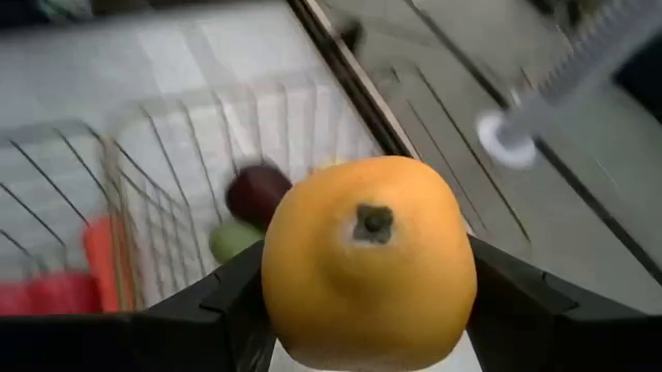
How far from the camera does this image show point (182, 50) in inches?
18.48

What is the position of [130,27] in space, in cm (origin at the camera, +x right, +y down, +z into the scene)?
(-29.2, -23.0, 47.3)

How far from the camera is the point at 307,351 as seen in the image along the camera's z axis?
0.244 feet

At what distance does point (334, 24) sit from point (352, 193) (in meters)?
0.52

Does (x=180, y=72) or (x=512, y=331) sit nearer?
(x=512, y=331)

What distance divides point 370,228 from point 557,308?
0.04 m

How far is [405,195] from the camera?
0.07m

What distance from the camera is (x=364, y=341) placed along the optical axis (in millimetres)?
71

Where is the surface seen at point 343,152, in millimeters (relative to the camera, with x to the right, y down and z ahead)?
(12, -45, 431)

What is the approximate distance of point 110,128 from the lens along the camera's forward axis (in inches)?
15.42

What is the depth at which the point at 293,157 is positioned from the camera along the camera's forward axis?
1.364 feet

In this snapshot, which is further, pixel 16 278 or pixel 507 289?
pixel 16 278

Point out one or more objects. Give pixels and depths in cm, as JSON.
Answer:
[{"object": "orange fruit", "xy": [367, 259], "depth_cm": 6.7}]

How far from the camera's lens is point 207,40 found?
487mm

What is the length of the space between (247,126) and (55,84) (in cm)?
23.9

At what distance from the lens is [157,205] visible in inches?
14.00

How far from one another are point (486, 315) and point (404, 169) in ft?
0.13

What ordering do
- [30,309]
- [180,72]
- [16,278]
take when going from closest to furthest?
[30,309]
[16,278]
[180,72]
